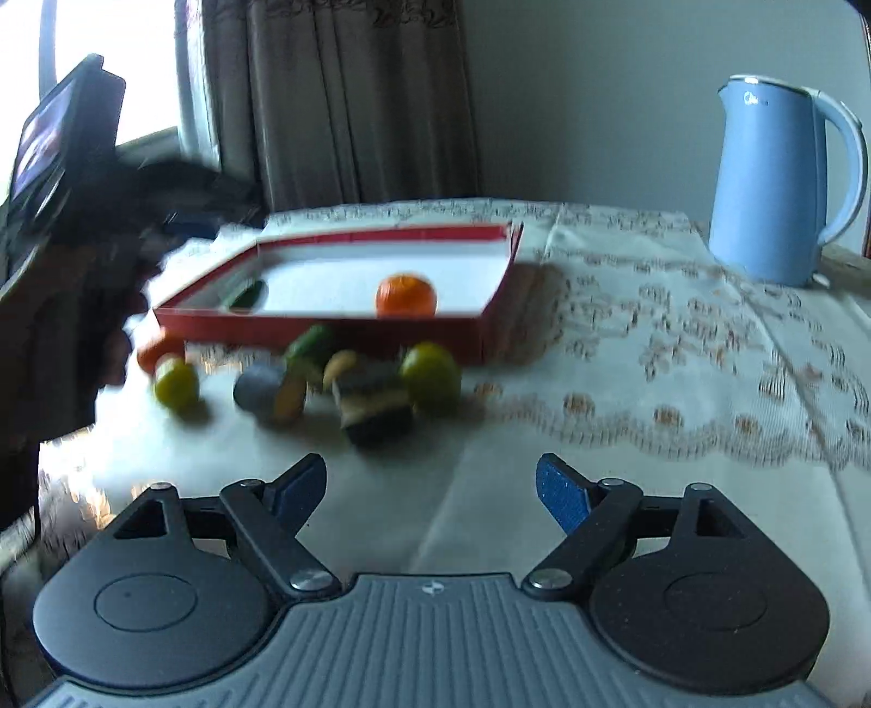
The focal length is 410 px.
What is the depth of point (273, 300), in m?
0.37
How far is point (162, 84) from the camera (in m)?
0.70
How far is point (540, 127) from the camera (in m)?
1.04
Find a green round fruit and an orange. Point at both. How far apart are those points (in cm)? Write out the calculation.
Green round fruit: pixel (430, 374), depth ≈ 20.5 cm
Orange: pixel (409, 295), depth ≈ 27.7 cm
Offset across the image ≈ 5.4 cm
Depth offset = 27.7 − 20.5 = 7.2 cm
Straight-line distance = √(offset across the image² + depth offset²) = √(5.4² + 7.2²) = 9.0 cm
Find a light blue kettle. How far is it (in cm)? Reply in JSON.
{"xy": [769, 230], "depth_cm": 30.4}
